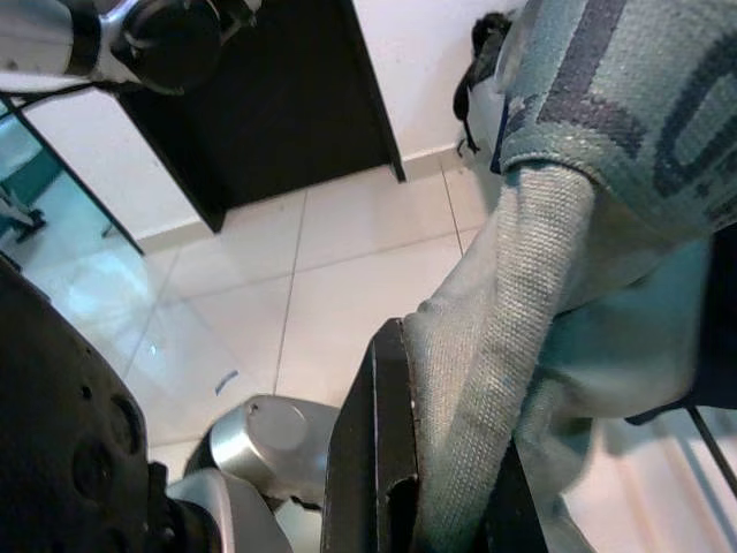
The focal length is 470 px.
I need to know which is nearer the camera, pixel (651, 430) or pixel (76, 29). pixel (76, 29)
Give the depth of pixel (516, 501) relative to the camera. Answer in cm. 6.1
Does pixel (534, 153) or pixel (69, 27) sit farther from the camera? pixel (69, 27)
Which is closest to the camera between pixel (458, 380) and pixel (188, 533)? pixel (458, 380)
